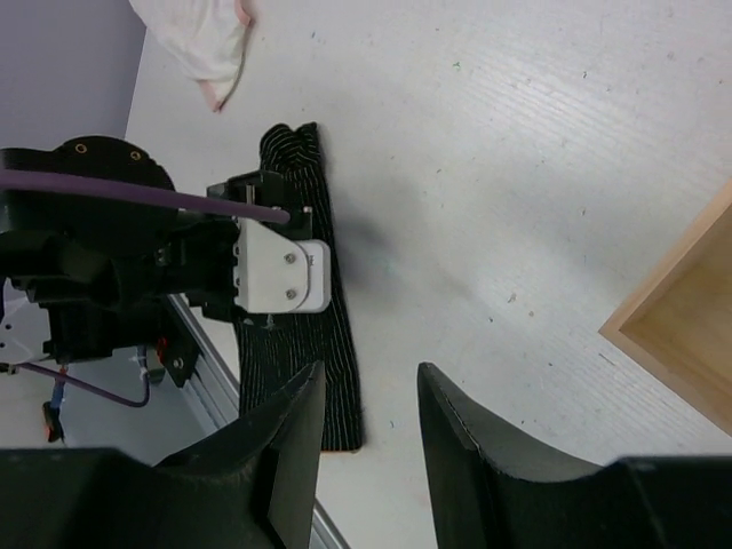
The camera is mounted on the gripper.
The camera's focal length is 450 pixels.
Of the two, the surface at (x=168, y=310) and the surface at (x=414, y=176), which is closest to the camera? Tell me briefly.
The surface at (x=414, y=176) is nearer.
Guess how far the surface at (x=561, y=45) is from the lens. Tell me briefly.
It's roughly 10.1 inches from the lens.
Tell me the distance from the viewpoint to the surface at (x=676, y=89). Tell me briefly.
8.7 inches.
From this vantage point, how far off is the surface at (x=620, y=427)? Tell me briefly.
It's roughly 9.5 inches from the lens.
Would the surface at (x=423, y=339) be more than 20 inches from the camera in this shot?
No
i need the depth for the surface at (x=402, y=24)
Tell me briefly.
Approximately 13.0 inches.
